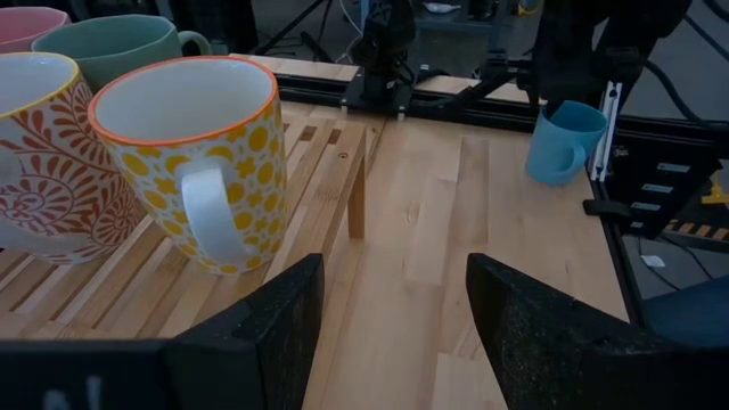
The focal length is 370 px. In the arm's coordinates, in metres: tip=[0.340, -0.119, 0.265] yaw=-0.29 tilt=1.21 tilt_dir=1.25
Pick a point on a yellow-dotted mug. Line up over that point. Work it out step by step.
Yellow-dotted mug: pixel (195, 160)
Spot straight below the gripper: below the image
Offset right in the image ≈ -0.083 m
Offset up in the image ≈ 0.060 m
Image right, in the arm's axes = (cos(yaw), sin(yaw)) = (cos(-0.29), sin(-0.29)) = (0.958, -0.286)
Image up, in the arm's axes = (-sin(yaw), cos(yaw)) = (0.286, 0.958)
Move = offset right × image right + offset up × image up = -0.083 × (0.958, -0.286) + 0.060 × (0.286, 0.958) = (-0.062, 0.081) m
New position = tip + move = (0.340, -0.119) + (-0.062, 0.081) = (0.278, -0.038) m
Length of the move = √((-0.062)² + 0.081²) = 0.102 m
Lined up already (within 0.02 m)? 0.102 ≥ 0.02, so no
